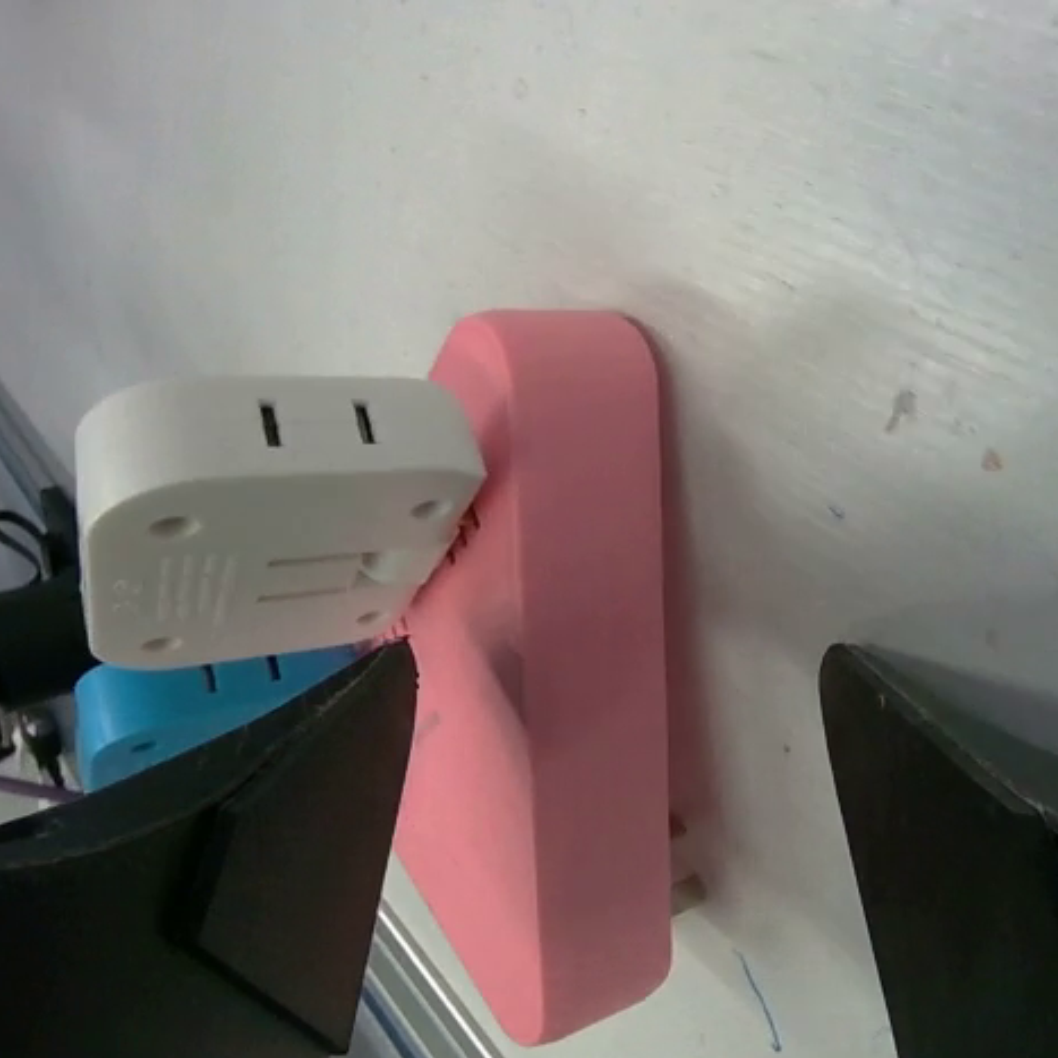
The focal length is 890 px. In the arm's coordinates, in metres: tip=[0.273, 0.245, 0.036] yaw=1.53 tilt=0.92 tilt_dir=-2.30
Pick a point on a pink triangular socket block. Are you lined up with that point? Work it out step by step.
Pink triangular socket block: at (531, 843)
Going straight down, the gripper lands at: (721, 619)
Offset right in the image ≈ -0.008 m
Offset up in the image ≈ -0.032 m
Image right, in the arm's axes = (cos(yaw), sin(yaw)) = (cos(1.53), sin(1.53)) = (0.041, 0.999)
Image up, in the arm's axes = (-sin(yaw), cos(yaw)) = (-0.999, 0.041)
Move = offset right · image right + offset up · image up = -0.008 · (0.041, 0.999) + (-0.032) · (-0.999, 0.041) = (0.032, -0.009) m
New position = tip + move = (0.273, 0.245) + (0.032, -0.009) = (0.305, 0.236) m
Length of the move = √(0.032² + (-0.009)²) = 0.033 m
Lined up (within 0.02 m)? 0.033 ≥ 0.02, so no
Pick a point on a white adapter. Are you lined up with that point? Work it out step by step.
White adapter: at (263, 515)
Going straight down, the gripper lands at: (721, 619)
Offset right in the image ≈ -0.026 m
Offset up in the image ≈ 0.030 m
Image right, in the arm's axes = (cos(yaw), sin(yaw)) = (cos(1.53), sin(1.53)) = (0.041, 0.999)
Image up, in the arm's axes = (-sin(yaw), cos(yaw)) = (-0.999, 0.041)
Move = offset right · image right + offset up · image up = -0.026 · (0.041, 0.999) + 0.030 · (-0.999, 0.041) = (-0.031, -0.025) m
New position = tip + move = (0.273, 0.245) + (-0.031, -0.025) = (0.242, 0.220) m
Length of the move = √((-0.031)² + (-0.025)²) = 0.040 m
Lined up (within 0.02 m)? 0.040 ≥ 0.02, so no
